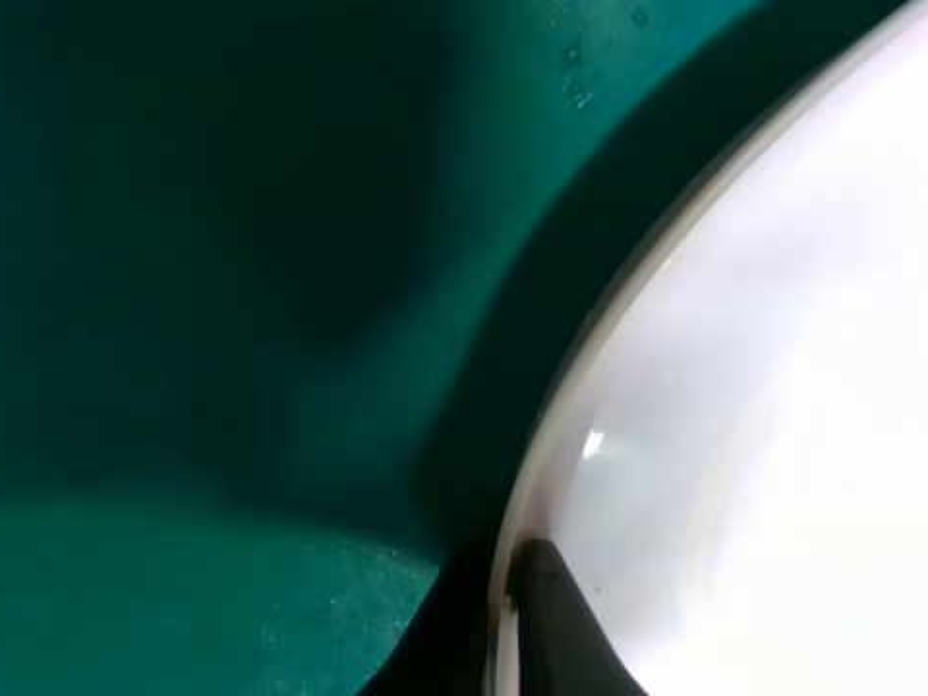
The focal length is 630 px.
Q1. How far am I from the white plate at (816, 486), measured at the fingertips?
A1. Approximately 5.3 cm.

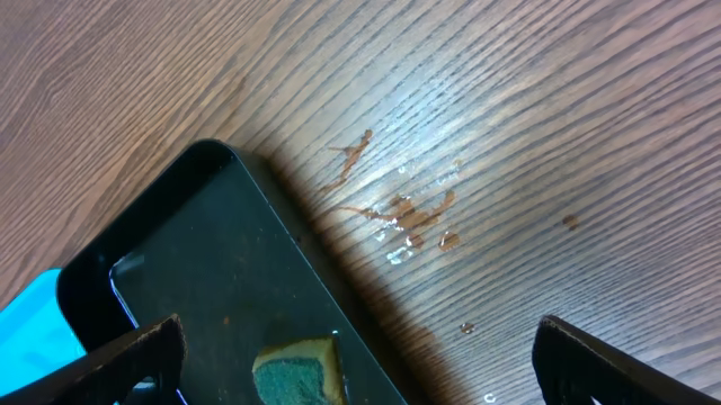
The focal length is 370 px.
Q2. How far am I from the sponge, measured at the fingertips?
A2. Approximately 15.2 cm.

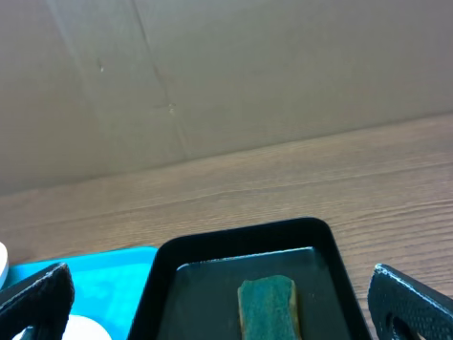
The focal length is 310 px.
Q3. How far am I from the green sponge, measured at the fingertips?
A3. Approximately 20.5 cm.

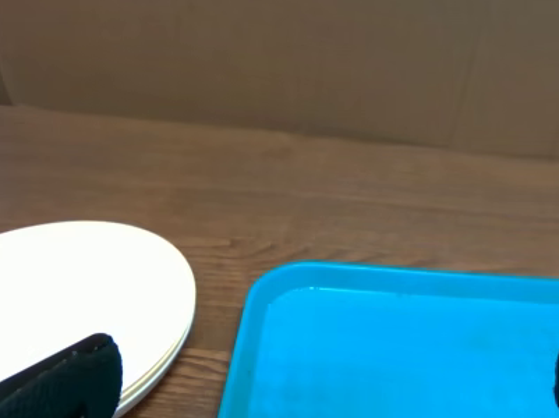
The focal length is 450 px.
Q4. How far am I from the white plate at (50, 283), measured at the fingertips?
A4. Approximately 31.1 cm.

